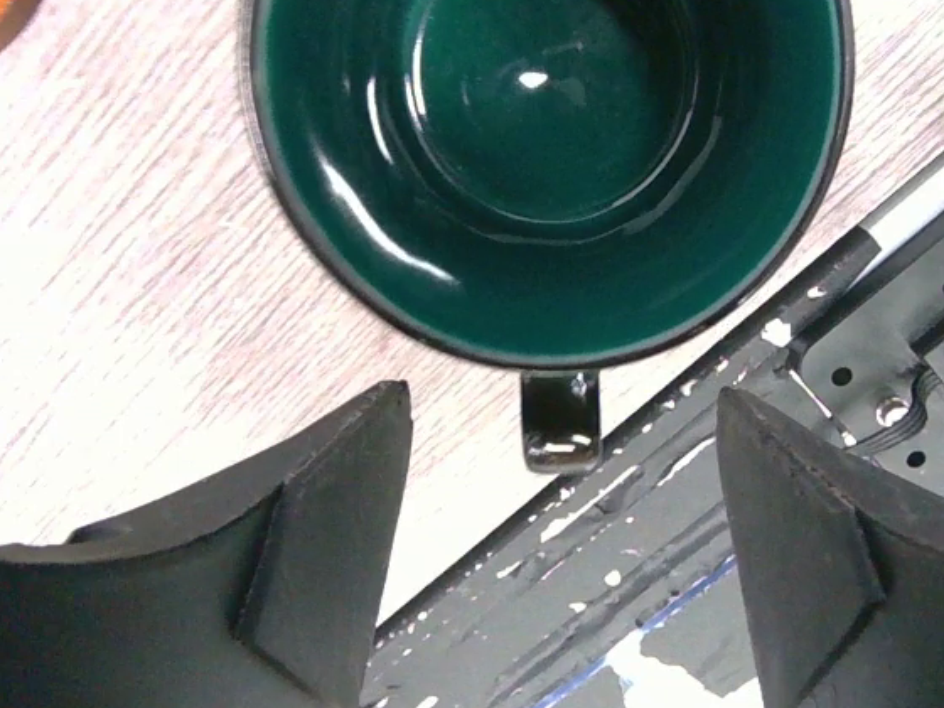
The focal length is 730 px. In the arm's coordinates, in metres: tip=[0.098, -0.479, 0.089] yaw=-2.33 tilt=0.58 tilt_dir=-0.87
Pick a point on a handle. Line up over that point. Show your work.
Handle: pixel (560, 417)
Spot straight below the gripper: (560, 403)
Offset right in the picture ≈ -0.001 m
Offset up in the picture ≈ 0.002 m
Picture right, in the arm's axes = (cos(yaw), sin(yaw)) = (cos(-2.33), sin(-2.33)) = (-0.688, -0.725)
Picture up, in the arm's axes = (-sin(yaw), cos(yaw)) = (0.725, -0.688)
Move = offset right · picture right + offset up · picture up = -0.001 · (-0.688, -0.725) + 0.002 · (0.725, -0.688) = (0.002, -0.001) m
New position = tip + move = (0.098, -0.479) + (0.002, -0.001) = (0.100, -0.480) m
Distance to move = √(0.002² + (-0.001)²) = 0.002 m
Lined up to begin with (within 0.02 m)? 0.002 < 0.02, so yes
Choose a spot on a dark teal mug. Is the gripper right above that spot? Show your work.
Dark teal mug: pixel (550, 76)
Spot straight below the gripper: (560, 403)
Offset right in the picture ≈ 0.001 m
Offset up in the picture ≈ 0.064 m
Picture right, in the arm's axes = (cos(yaw), sin(yaw)) = (cos(-2.33), sin(-2.33)) = (-0.688, -0.725)
Picture up, in the arm's axes = (-sin(yaw), cos(yaw)) = (0.725, -0.688)
Move = offset right · picture right + offset up · picture up = 0.001 · (-0.688, -0.725) + 0.064 · (0.725, -0.688) = (0.046, -0.045) m
New position = tip + move = (0.098, -0.479) + (0.046, -0.045) = (0.144, -0.524) m
Distance to move = √(0.046² + (-0.045)²) = 0.064 m
Lined up (within 0.02 m)? 0.064 ≥ 0.02, so no
